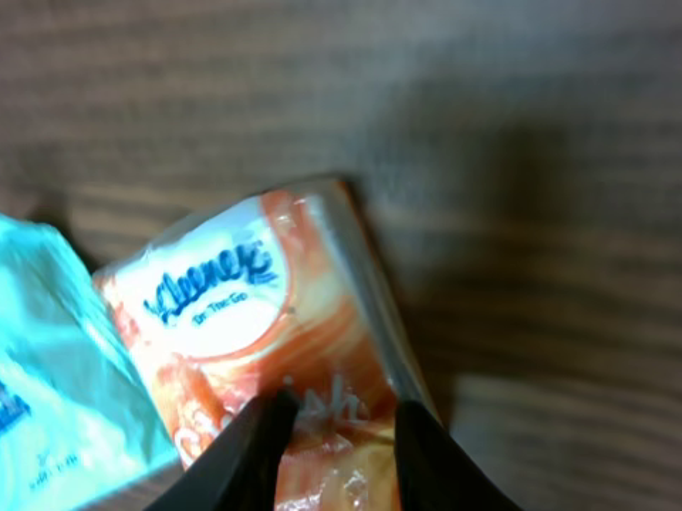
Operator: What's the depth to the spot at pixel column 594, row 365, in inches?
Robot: 4.0
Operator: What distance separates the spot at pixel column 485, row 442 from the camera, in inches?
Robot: 4.5
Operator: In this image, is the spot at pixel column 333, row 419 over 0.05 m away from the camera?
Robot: Yes.
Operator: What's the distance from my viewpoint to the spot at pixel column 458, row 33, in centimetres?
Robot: 9.1
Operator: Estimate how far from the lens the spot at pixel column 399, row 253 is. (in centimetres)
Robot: 10.6
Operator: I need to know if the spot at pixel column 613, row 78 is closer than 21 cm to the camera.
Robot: Yes.
